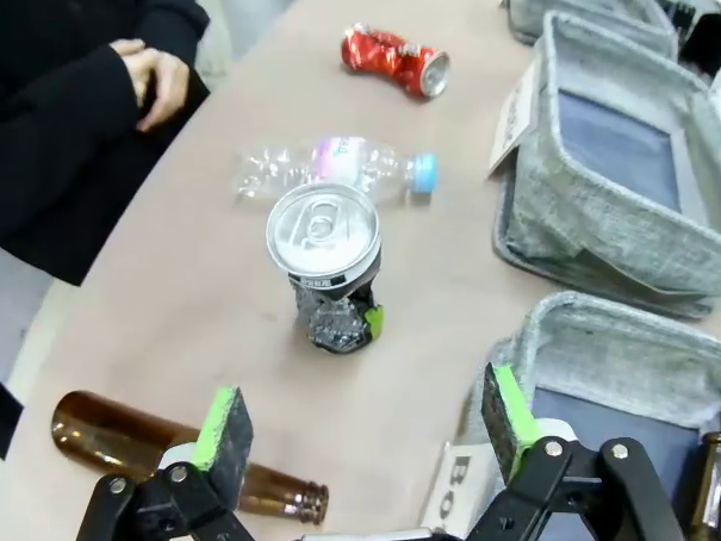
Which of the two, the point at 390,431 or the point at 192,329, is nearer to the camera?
the point at 390,431

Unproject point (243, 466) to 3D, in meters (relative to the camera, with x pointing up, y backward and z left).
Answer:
(-0.059, -0.119, 0.035)

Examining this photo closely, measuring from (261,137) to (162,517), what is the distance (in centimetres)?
39.7

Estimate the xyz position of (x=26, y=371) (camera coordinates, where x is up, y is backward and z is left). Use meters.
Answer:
(-0.356, -1.182, 1.185)

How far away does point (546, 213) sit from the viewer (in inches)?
11.16

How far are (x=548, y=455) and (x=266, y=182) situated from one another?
353mm

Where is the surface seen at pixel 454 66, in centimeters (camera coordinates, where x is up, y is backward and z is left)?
(24.8, -47.7, -11.5)

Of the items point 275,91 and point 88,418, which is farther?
point 275,91

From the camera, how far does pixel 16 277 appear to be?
4.206 ft

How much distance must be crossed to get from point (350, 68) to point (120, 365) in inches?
15.98

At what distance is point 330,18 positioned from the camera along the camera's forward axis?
1.814 ft

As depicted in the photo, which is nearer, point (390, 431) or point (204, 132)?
point (390, 431)

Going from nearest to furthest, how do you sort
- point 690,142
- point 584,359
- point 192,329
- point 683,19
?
point 584,359
point 192,329
point 690,142
point 683,19

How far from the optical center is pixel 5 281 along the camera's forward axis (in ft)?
3.997

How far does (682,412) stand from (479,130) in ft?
1.064

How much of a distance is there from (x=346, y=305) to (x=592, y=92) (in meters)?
0.398

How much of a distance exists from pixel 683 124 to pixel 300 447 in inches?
20.91

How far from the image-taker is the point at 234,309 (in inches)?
12.85

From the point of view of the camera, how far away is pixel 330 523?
0.806ft

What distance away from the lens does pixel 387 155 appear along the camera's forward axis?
0.342 m

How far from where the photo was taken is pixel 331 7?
57.1cm

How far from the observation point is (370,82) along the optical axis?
463 mm

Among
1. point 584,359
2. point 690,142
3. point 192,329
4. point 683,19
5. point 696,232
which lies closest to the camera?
point 696,232
